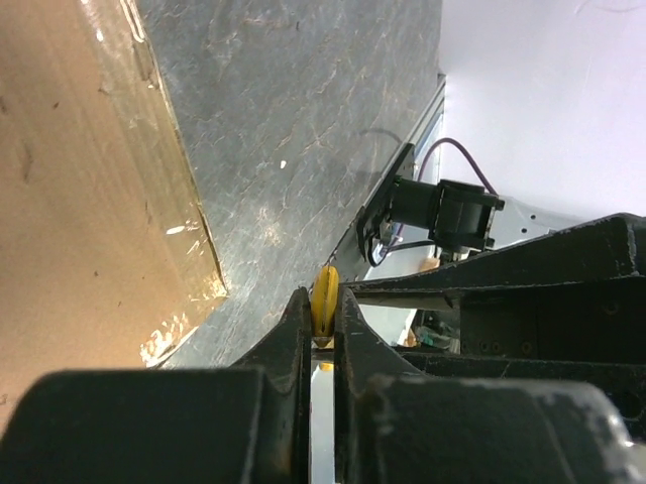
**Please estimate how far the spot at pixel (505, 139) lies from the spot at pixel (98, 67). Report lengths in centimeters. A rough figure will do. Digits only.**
76

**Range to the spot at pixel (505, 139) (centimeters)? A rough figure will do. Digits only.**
75

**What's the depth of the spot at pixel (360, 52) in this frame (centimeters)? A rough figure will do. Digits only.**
38

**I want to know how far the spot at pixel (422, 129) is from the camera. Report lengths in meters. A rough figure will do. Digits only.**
0.66

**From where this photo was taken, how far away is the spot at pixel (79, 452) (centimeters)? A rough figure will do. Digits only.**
3

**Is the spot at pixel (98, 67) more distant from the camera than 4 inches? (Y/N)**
Y.

